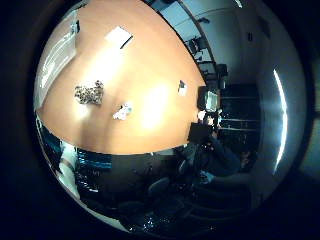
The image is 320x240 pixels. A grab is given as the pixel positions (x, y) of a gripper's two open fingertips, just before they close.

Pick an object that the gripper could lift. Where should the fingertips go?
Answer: [[120, 103], [128, 114]]

